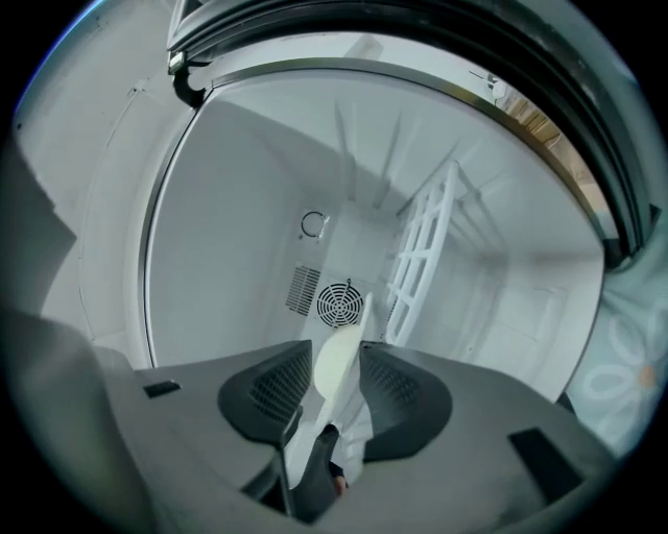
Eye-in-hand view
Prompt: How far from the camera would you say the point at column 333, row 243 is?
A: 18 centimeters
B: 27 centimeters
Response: B

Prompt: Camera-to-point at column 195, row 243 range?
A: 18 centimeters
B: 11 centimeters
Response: B

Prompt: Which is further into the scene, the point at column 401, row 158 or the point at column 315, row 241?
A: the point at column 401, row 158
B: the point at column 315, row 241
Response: B

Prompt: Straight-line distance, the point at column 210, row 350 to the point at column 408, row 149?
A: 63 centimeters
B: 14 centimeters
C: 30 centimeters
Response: C

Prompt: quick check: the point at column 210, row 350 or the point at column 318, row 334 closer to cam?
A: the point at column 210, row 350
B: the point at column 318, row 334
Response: A

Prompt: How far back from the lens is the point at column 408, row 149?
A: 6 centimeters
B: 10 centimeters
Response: B

